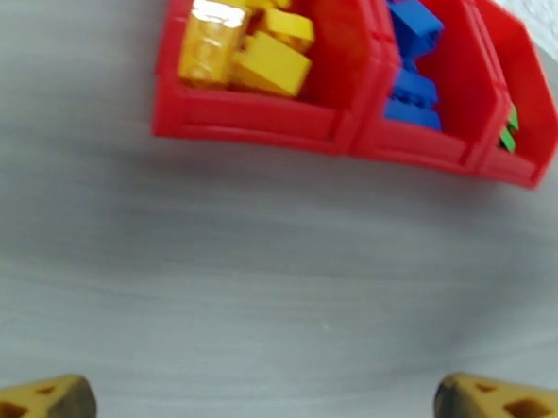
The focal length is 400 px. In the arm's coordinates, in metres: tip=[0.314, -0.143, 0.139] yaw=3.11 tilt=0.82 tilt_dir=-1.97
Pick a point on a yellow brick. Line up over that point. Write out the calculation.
Yellow brick: at (268, 68)
Where the gripper would land: (174, 359)
Gap right in the image ≈ 0.041 m
Gap up in the image ≈ 0.169 m
Image right, in the arm's axes = (cos(yaw), sin(yaw)) = (cos(3.11), sin(3.11)) = (-1.000, 0.032)
Image up, in the arm's axes = (-sin(yaw), cos(yaw)) = (-0.032, -1.000)
Move = gap right * image right + gap up * image up = 0.041 * (-1.000, 0.032) + 0.169 * (-0.032, -1.000) = (-0.046, -0.168) m
New position = tip + move = (0.314, -0.143) + (-0.046, -0.168) = (0.268, -0.311) m
Length of the move = sqrt((-0.046)^2 + (-0.168)^2) = 0.174 m
Already lined up (within 0.02 m)? 0.174 >= 0.02, so no
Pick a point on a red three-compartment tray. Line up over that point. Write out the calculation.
Red three-compartment tray: at (483, 66)
Where the gripper would land: (174, 359)
Gap right in the image ≈ 0.205 m
Gap up in the image ≈ 0.202 m
Image right, in the arm's axes = (cos(yaw), sin(yaw)) = (cos(3.11), sin(3.11)) = (-1.000, 0.032)
Image up, in the arm's axes = (-sin(yaw), cos(yaw)) = (-0.032, -1.000)
Move = gap right * image right + gap up * image up = 0.205 * (-1.000, 0.032) + 0.202 * (-0.032, -1.000) = (-0.211, -0.195) m
New position = tip + move = (0.314, -0.143) + (-0.211, -0.195) = (0.103, -0.338) m
Length of the move = sqrt((-0.211)^2 + (-0.195)^2) = 0.287 m
Already lined up (within 0.02 m)? 0.287 >= 0.02, so no
